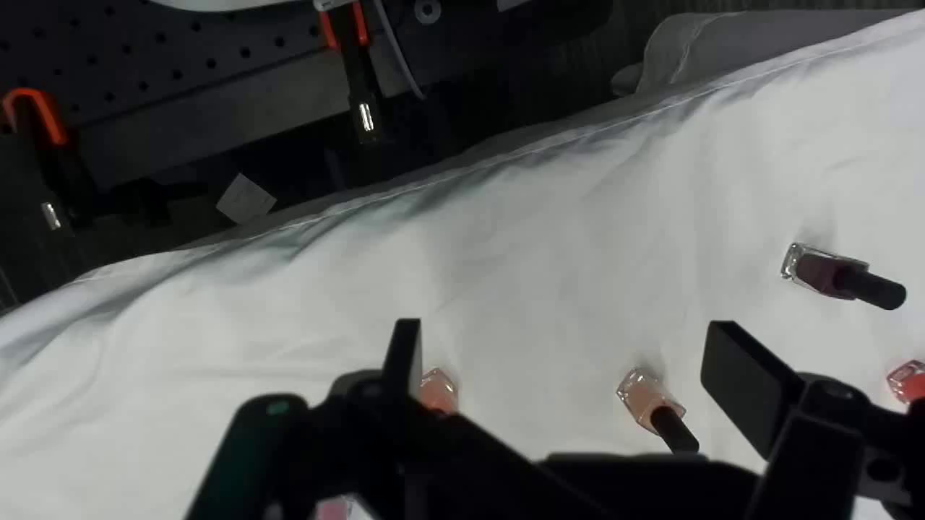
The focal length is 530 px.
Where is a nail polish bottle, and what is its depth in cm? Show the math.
Location: (829, 273)
Endpoints: (838, 298), (850, 258)
Size in pixels = √((850 − 838)² + (298 − 258)²) = 42 px
Physical size ≈ 2.7 cm
Depth = focal length × physical size ÷ size in pixels = 530 × 2.7 ÷ 42 = 34.1 cm
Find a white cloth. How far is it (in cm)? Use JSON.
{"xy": [566, 253], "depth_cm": 37.7}
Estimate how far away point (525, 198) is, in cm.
36.5
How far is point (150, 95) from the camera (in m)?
0.38
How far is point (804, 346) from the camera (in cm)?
40.3
